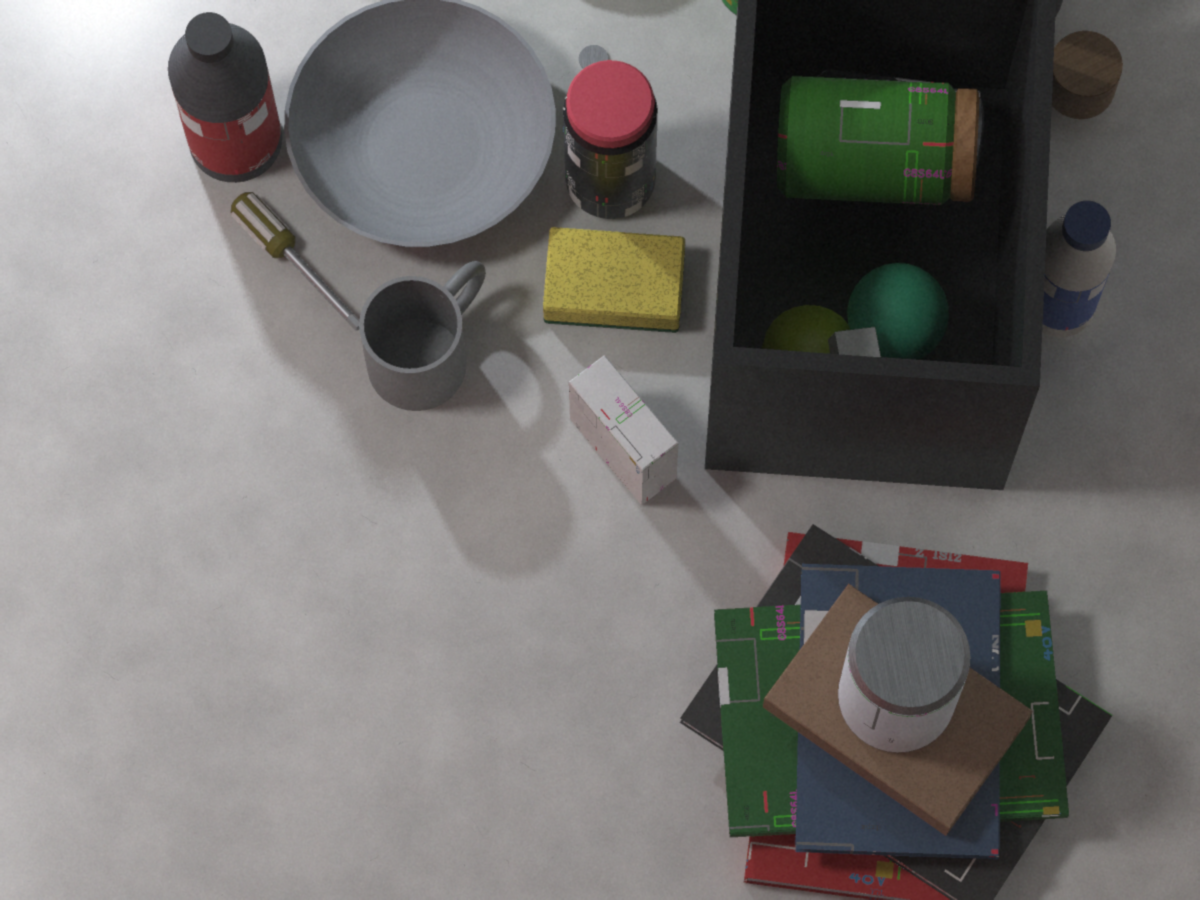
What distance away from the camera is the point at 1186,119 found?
2532 millimetres

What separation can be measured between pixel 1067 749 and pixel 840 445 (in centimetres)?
24.4

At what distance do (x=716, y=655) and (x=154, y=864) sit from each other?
0.391 meters

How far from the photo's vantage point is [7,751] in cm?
240.1

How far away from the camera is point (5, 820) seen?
2387 millimetres

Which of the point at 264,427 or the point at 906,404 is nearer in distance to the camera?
the point at 906,404

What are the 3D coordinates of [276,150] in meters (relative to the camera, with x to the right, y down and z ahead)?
(-0.222, -0.205, 2.515)

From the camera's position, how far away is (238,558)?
8.003ft

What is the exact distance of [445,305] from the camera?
2.434 m

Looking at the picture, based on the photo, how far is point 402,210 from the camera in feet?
8.225

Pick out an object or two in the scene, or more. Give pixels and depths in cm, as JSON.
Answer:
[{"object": "bowl", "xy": [419, 121], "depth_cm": 252.9}, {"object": "mug", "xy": [418, 337], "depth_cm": 248.1}]

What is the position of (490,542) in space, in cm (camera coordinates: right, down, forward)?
(-7.3, 6.2, 244.2)

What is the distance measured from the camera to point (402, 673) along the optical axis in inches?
95.10

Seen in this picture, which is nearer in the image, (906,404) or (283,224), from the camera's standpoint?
(906,404)

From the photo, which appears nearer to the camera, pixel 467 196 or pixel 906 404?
pixel 906 404

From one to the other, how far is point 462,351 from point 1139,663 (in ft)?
1.612

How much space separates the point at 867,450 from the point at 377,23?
0.456m

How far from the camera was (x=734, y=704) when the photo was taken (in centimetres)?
236.5
